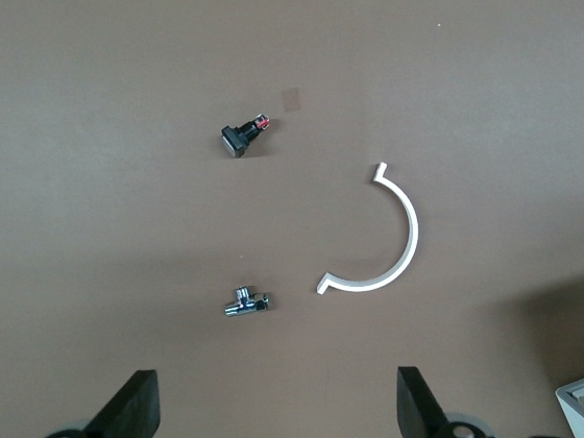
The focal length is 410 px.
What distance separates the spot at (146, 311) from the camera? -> 58.4 cm, roughly.
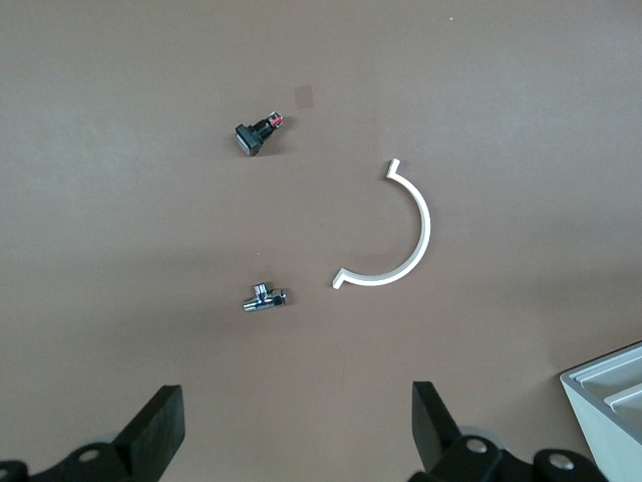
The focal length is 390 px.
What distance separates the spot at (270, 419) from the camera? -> 59.8 cm, roughly.
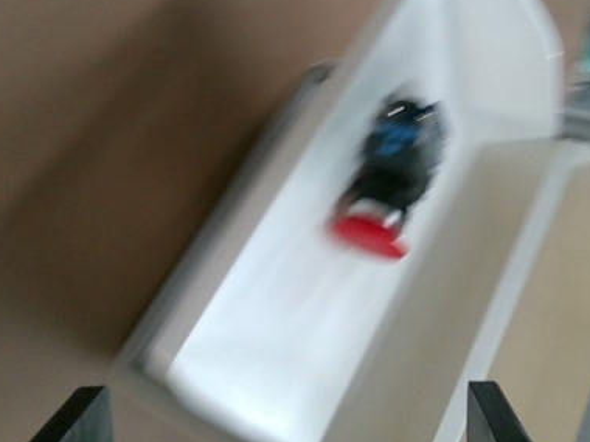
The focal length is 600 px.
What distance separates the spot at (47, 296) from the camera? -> 36.1 cm, roughly.
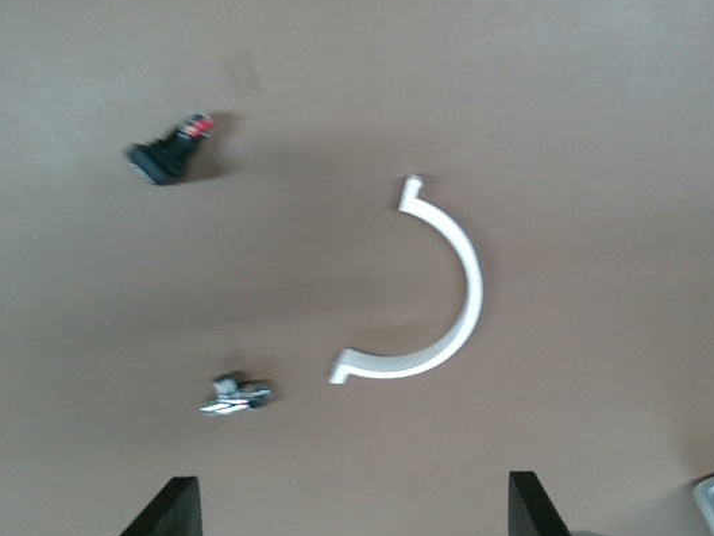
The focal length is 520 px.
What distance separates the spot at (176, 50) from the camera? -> 40.7 cm, roughly.
